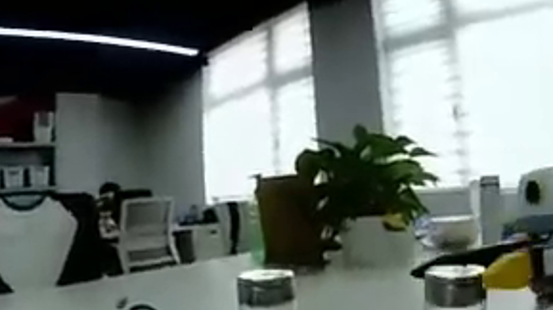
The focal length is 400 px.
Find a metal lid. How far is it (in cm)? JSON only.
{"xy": [265, 286], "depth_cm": 35.5}
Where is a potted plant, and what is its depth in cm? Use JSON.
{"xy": [366, 180], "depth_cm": 103.2}
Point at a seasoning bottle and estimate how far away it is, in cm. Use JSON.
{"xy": [456, 295], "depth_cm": 29.9}
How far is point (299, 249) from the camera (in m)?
1.120
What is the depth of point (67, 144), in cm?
451.5
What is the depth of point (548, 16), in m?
1.936
